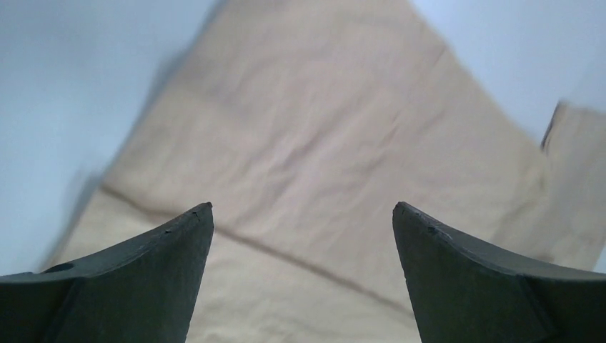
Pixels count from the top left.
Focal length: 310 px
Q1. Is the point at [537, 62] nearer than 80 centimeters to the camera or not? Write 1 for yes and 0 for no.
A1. 1

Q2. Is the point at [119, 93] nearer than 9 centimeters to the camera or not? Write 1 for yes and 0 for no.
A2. 0

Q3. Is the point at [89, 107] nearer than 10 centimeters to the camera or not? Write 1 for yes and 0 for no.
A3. 0

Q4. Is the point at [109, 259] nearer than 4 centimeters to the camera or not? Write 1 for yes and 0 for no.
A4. 0

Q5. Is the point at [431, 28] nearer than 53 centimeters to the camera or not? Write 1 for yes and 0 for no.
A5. 1

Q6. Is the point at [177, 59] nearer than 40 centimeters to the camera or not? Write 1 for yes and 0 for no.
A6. 1

